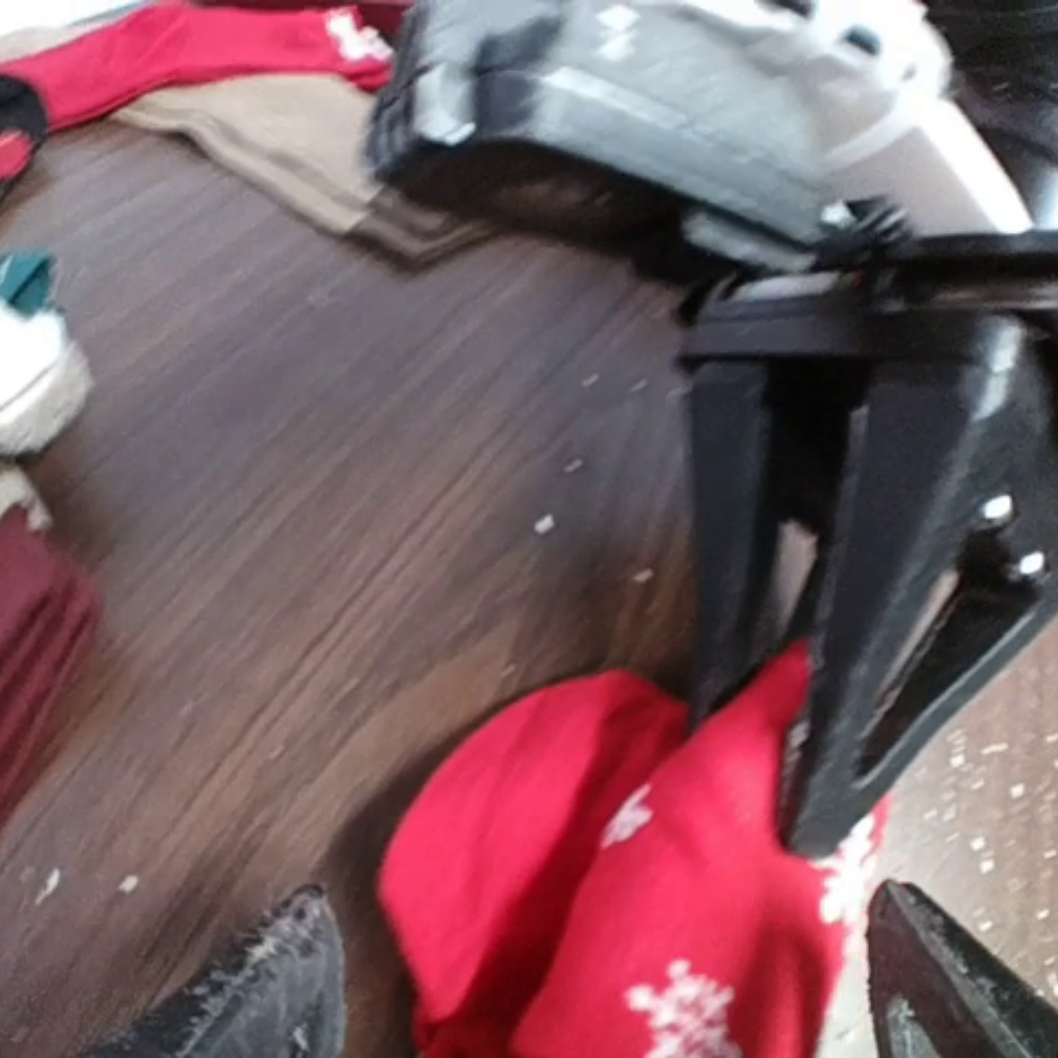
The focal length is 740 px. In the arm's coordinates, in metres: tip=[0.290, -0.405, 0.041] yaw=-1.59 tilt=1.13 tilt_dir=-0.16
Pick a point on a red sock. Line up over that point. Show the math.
Red sock: pixel (164, 45)
Spot straight below the gripper: (604, 929)
Error right in the picture: about -0.205 m
Error up in the picture: about 0.305 m
Picture right, in the arm's axes = (cos(yaw), sin(yaw)) = (cos(-1.59), sin(-1.59)) = (-0.019, -1.000)
Picture up, in the arm's axes = (-sin(yaw), cos(yaw)) = (1.000, -0.019)
Move = error right * picture right + error up * picture up = -0.205 * (-0.019, -1.000) + 0.305 * (1.000, -0.019) = (0.309, 0.199) m
Target = tip + move = (0.290, -0.405) + (0.309, 0.199) = (0.599, -0.206) m
Length of the move = sqrt(0.309^2 + 0.199^2) = 0.368 m
Lined up before the move (within 0.02 m)? 0.368 >= 0.02, so no
